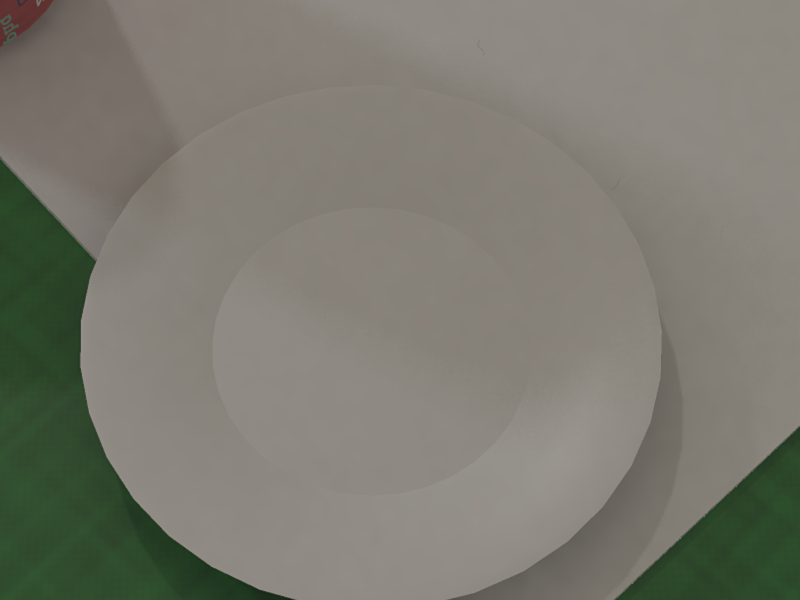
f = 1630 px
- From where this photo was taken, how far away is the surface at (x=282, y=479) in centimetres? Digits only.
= 43.8
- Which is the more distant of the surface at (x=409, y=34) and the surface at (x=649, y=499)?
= surface at (x=409, y=34)
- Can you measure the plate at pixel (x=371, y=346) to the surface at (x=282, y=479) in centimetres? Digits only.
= 4.7
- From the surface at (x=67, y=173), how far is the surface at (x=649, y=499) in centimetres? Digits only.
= 19.5
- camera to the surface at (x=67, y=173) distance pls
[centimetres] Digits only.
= 48.6
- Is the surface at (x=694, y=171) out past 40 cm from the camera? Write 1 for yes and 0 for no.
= 1
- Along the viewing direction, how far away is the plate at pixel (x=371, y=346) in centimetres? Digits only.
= 45.8
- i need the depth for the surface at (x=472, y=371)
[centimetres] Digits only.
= 45.5
